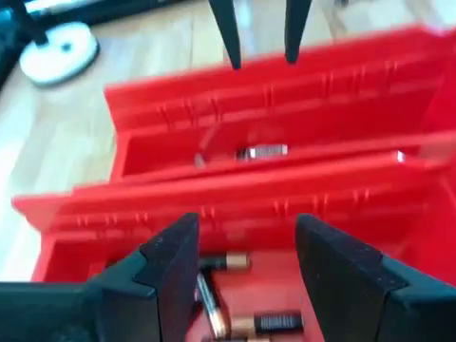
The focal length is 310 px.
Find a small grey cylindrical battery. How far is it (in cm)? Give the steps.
Position in the image: (268, 323)
Edges: (231, 326), (302, 321)
Span in pixels = sqrt((302 - 231)^2 + (326 - 321)^2) = 71 px
Physical span: about 4.9 cm
Depth = focal length * physical span / span in pixels = 310 * 4.9 / 71 = 21.4 cm
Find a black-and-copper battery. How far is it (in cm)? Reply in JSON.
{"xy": [232, 261], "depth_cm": 23.7}
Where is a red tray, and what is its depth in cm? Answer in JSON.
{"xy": [377, 90], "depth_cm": 24.8}
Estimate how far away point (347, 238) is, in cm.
8.3
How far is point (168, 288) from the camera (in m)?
0.071
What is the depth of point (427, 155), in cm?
16.3
